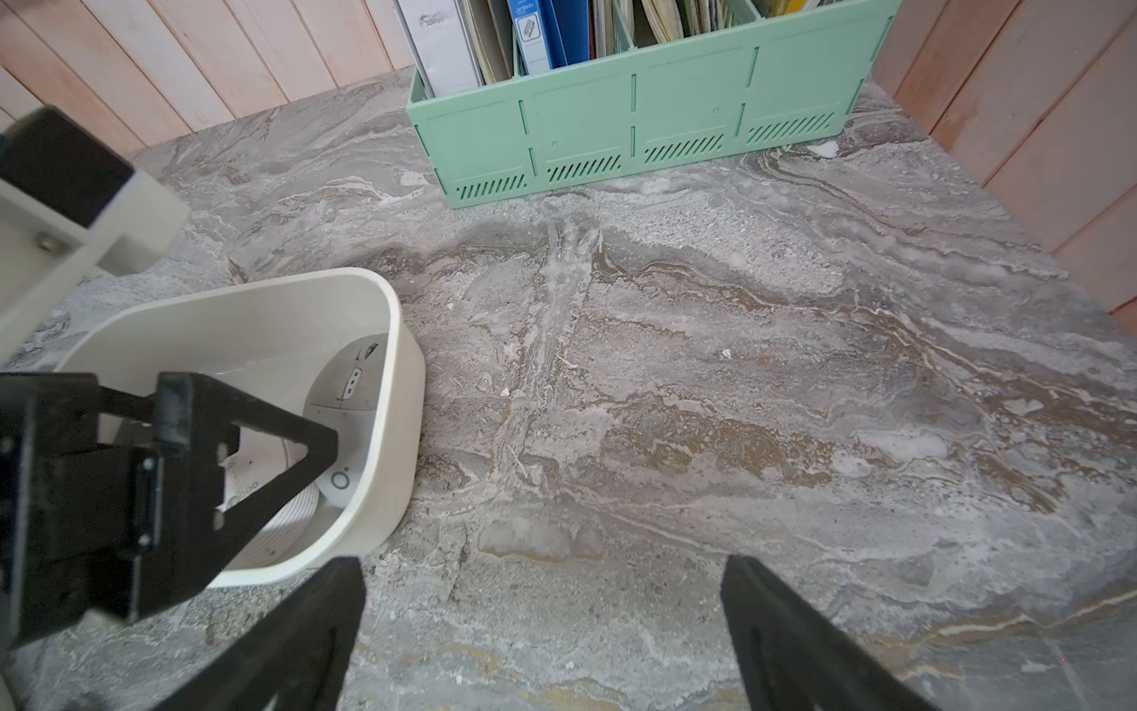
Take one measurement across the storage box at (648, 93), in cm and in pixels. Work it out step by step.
True size ≈ 32.7 cm
Edges: (419, 137), (879, 49)
Size in pixels = sqrt((879 - 419)^2 + (137 - 49)^2) = 468 px
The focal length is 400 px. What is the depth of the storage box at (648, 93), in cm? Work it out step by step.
Depth = focal length * true size / size in pixels = 400 * 32.7 / 468 = 27.9 cm
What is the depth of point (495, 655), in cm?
20.1
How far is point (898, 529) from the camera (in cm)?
19.5
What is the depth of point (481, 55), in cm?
31.0
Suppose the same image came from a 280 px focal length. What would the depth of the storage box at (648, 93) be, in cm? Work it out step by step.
Depth = focal length * true size / size in pixels = 280 * 32.7 / 468 = 19.6 cm
